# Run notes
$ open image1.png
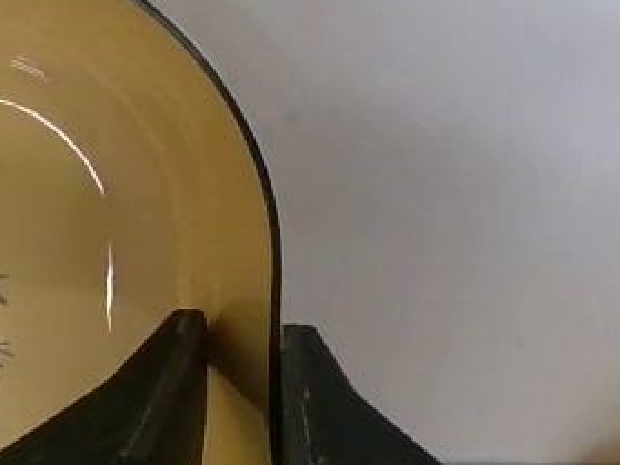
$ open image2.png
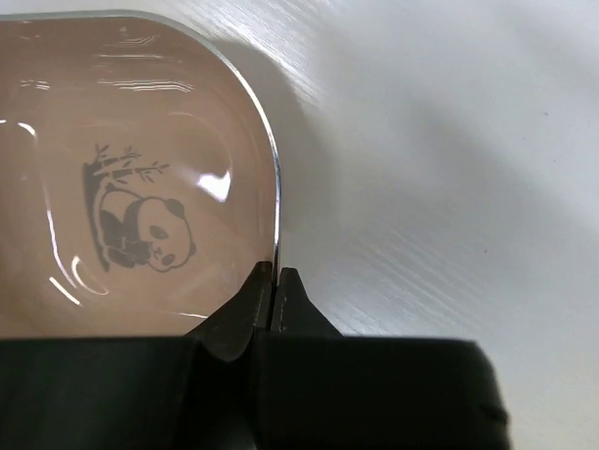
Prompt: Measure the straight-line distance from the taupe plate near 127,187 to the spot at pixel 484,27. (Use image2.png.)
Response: ~14.6 centimetres

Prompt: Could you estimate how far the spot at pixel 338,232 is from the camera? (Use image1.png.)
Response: ~17.6 centimetres

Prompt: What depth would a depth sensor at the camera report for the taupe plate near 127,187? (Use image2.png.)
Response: ~15.7 centimetres

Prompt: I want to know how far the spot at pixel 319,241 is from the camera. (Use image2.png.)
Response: ~16.3 centimetres

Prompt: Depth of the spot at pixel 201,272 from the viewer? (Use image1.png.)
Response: ~16.6 centimetres

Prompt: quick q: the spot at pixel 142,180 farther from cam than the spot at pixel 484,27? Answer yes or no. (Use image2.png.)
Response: Yes

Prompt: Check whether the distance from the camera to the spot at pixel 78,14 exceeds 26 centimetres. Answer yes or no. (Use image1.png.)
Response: No

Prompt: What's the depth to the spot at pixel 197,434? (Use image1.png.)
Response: ~12.6 centimetres

